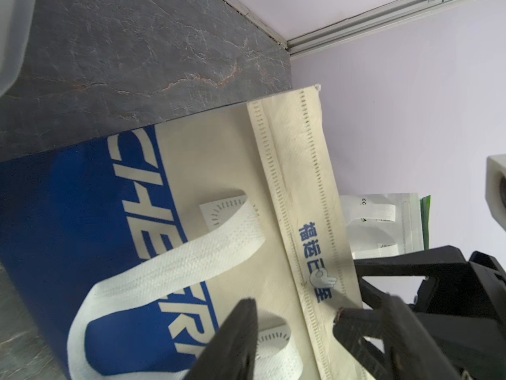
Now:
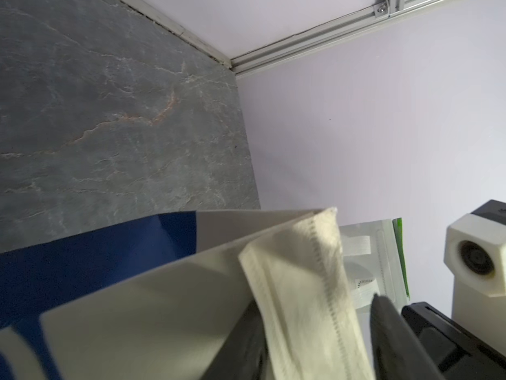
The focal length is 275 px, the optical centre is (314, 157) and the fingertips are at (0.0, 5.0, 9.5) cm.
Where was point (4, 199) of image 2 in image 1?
[117, 122]
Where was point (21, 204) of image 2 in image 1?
[127, 128]
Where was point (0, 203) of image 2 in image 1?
[115, 124]
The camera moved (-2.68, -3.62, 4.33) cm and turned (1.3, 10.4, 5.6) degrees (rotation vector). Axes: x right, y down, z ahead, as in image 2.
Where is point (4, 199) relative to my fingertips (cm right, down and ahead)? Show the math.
Same point in image 1: (117, 122)
Lens distortion: small, but non-square pixels can throw off triangulation
Depth ≈ 21.3 cm
Right of the camera ≈ -24.1 cm
Down from the camera ≈ 3.1 cm
Offset = (right, down, depth) − fingertips = (-24.1, 3.1, 21.3) − (0.0, 5.0, 9.5) = (-24.1, -1.9, 11.8) cm
Would the fingertips close on that exact spot? no
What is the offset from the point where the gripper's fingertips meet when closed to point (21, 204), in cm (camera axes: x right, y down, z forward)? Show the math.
Same point in image 1: (127, 128)
Lens distortion: small, but non-square pixels can throw off triangulation
Depth ≈ 22.2 cm
Right of the camera ≈ -23.7 cm
Down from the camera ≈ 3.5 cm
Offset = (right, down, depth) − fingertips = (-23.7, 3.5, 22.2) − (0.0, 5.0, 9.5) = (-23.7, -1.5, 12.7) cm
Would the fingertips close on that exact spot? no
